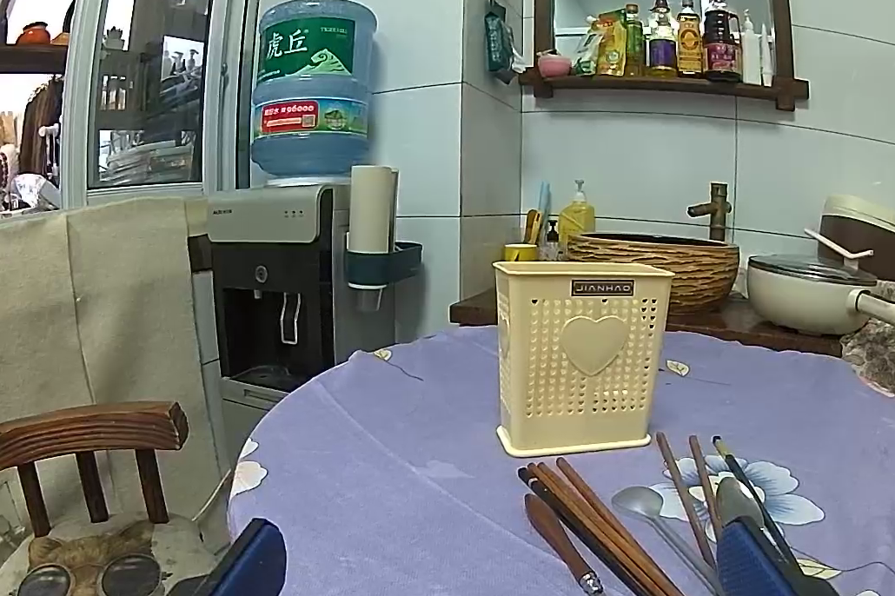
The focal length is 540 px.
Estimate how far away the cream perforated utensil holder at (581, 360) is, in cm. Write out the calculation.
True size ~ 13.6 cm
Edge pixels: (500, 359), (660, 356)
Apparent size = sqrt((660 - 500)**2 + (359 - 356)**2) = 160 px
Distance from the camera = focal length * true size / apparent size = 540 * 13.6 / 160 = 45.9 cm
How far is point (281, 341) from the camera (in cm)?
103.8
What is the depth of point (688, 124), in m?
1.25
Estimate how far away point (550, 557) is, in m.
0.31
